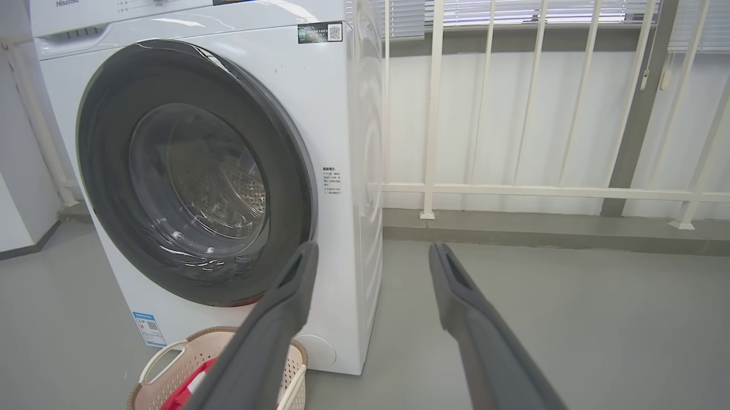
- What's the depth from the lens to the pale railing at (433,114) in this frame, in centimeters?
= 120.4
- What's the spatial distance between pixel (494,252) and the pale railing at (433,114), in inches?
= 25.5
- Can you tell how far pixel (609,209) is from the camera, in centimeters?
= 134.7
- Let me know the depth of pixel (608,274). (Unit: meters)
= 0.979
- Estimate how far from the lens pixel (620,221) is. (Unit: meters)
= 1.300
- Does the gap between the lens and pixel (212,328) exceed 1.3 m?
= No.
